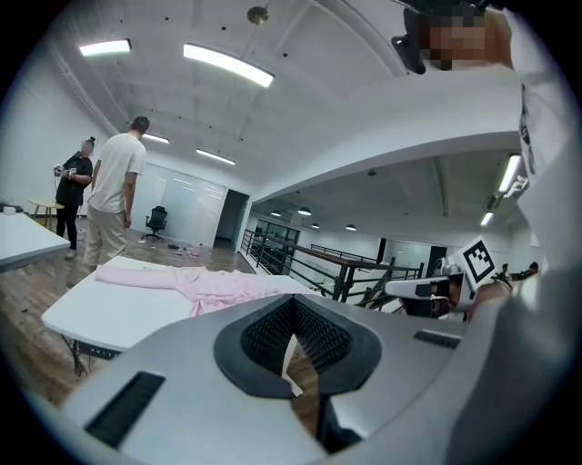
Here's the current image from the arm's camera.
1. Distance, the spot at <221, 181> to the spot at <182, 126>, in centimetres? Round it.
~237 cm
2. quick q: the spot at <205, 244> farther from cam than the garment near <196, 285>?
yep
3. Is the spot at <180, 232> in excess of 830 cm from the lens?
nope
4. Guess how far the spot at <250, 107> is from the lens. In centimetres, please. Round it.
Its depth is about 239 cm.
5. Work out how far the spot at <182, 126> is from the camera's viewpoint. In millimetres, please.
The spot at <182, 126> sits about 3162 mm away.
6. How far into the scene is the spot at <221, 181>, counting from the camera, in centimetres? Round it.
Around 445 cm.
